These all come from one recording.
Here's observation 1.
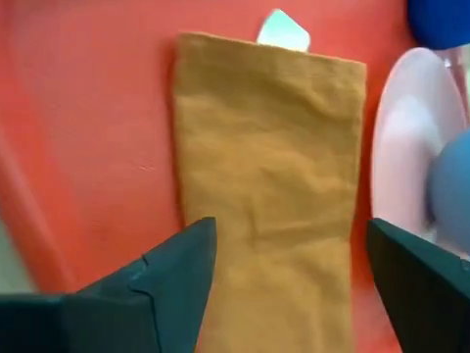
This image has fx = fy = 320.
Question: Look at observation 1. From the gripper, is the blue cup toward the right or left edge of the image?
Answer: right

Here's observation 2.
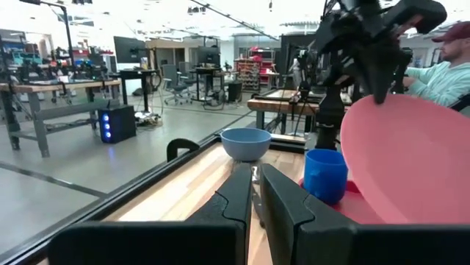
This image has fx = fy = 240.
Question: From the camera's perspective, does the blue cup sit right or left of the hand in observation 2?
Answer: right

